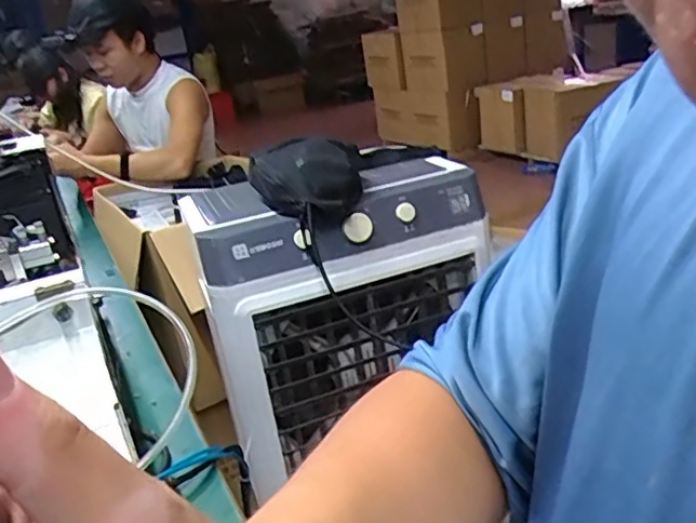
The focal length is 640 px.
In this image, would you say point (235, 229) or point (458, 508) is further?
point (235, 229)

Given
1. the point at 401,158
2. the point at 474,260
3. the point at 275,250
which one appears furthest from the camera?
the point at 401,158

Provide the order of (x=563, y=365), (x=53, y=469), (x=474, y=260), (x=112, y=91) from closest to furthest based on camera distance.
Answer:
(x=53, y=469)
(x=563, y=365)
(x=474, y=260)
(x=112, y=91)

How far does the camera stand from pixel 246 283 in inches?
32.42

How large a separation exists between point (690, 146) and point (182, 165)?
1448 millimetres

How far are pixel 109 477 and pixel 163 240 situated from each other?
976 mm

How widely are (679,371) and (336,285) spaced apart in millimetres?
636

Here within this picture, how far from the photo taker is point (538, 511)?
0.336 metres

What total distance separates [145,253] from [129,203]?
33.9cm

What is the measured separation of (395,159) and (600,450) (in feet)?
2.599

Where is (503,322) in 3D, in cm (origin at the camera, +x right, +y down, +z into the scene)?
(8.2, 3.2, 34.1)

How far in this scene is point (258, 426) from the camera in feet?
2.854

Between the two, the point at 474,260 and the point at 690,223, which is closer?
the point at 690,223

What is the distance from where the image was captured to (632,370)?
0.824 ft

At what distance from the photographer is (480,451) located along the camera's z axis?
1.153 feet

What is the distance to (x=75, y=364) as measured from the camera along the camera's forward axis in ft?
2.366

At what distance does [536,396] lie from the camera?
32.4 centimetres

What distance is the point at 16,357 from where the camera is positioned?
0.674 m

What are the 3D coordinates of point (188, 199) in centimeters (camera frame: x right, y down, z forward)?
(-25.7, -10.0, 103.7)

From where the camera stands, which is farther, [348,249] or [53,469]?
[348,249]

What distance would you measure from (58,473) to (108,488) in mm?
14

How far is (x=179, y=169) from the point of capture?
5.208 feet

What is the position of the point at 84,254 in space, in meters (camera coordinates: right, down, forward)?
(-0.467, -0.012, 1.143)
